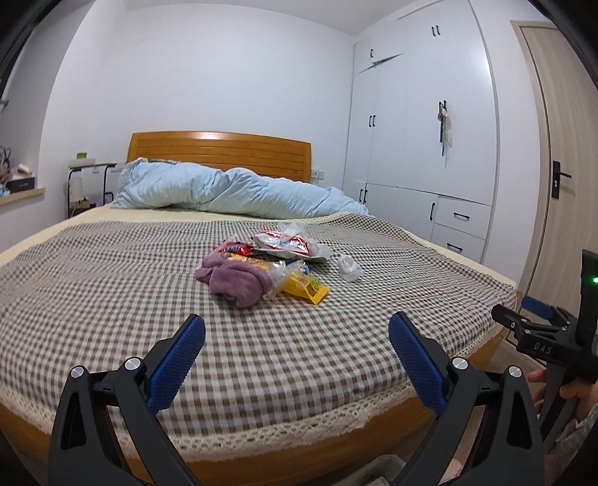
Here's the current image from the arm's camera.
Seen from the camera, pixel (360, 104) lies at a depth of 80.4 in.
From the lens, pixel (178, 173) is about 43.2 in away.
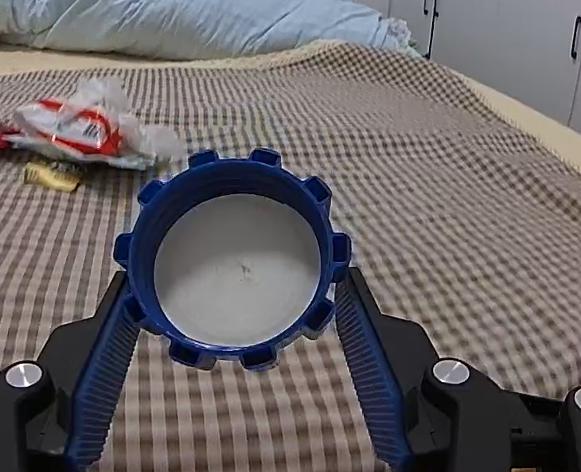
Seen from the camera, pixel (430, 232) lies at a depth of 16.6 in.
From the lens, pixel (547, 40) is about 49.5 in away.
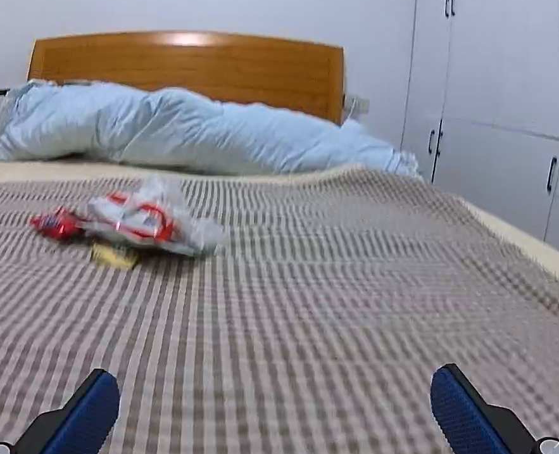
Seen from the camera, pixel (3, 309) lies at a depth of 10.7 in.
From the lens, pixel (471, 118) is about 62.9 in away.
